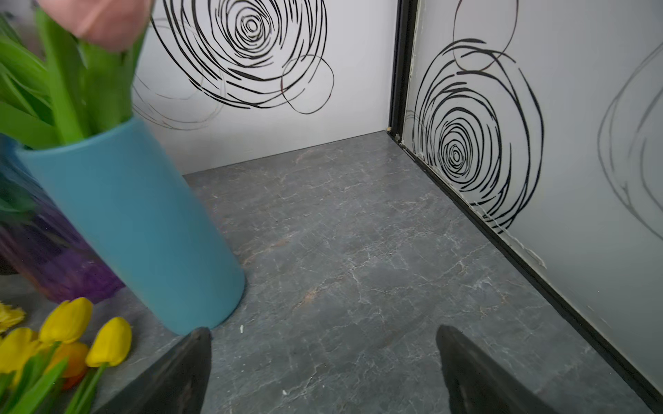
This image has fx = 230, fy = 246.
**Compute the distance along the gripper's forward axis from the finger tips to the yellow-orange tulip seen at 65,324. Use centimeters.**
About 10.8 centimeters along the axis.

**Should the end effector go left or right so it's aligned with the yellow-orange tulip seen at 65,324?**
It's left for the yellow-orange tulip seen at 65,324.

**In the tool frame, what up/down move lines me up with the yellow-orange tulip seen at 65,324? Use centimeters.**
It's 13.4 centimeters down.

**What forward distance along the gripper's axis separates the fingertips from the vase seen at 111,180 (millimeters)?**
Still 84 millimeters.

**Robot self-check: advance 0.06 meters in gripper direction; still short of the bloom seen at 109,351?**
Yes

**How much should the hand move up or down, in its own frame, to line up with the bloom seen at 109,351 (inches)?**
Move the gripper 5.9 inches down.

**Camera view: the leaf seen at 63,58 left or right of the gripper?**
From what I can see, left.

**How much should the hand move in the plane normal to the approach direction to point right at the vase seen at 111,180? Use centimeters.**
The gripper should go 14.6 centimeters left and 3.2 centimeters up.

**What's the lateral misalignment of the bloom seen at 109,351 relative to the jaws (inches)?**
My estimate is 9.0 inches left.

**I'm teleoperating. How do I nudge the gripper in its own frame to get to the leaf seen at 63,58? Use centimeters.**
Using the gripper's own axes, the move from the fingertips to the leaf seen at 63,58 is 13.9 centimeters left, 9.9 centimeters up and 7.8 centimeters forward.

